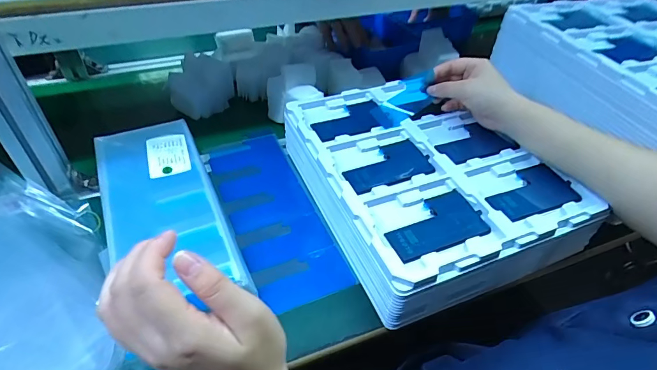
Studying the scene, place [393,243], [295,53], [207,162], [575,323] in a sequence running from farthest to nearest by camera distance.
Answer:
1. [295,53]
2. [207,162]
3. [393,243]
4. [575,323]

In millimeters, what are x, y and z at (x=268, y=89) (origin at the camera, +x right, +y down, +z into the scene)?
(-96, -153, 635)

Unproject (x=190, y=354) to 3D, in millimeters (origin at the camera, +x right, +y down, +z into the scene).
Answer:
(-78, 96, 224)

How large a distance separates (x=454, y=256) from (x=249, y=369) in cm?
22.8

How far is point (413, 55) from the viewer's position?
74.3 centimetres

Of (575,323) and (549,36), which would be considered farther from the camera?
(549,36)

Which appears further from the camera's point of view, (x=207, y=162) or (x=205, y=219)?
(x=207, y=162)

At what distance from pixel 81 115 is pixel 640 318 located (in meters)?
0.916

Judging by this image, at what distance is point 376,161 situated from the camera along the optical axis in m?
0.498

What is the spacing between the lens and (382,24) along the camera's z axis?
0.733 meters

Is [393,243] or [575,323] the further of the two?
[393,243]

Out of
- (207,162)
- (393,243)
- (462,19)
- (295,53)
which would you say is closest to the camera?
(393,243)

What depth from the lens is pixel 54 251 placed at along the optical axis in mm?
454

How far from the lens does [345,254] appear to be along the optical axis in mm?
465

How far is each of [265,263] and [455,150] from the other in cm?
27.4

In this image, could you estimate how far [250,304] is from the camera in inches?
9.55

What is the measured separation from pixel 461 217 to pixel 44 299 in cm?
45.1

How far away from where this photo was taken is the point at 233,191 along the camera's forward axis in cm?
53.3

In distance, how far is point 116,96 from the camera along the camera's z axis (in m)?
0.759

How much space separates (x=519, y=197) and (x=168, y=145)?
44.9cm

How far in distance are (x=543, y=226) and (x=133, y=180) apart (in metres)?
0.474

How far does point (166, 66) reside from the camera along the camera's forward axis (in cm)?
75.2

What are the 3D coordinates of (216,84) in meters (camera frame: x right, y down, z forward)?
(-0.204, -0.183, 0.720)
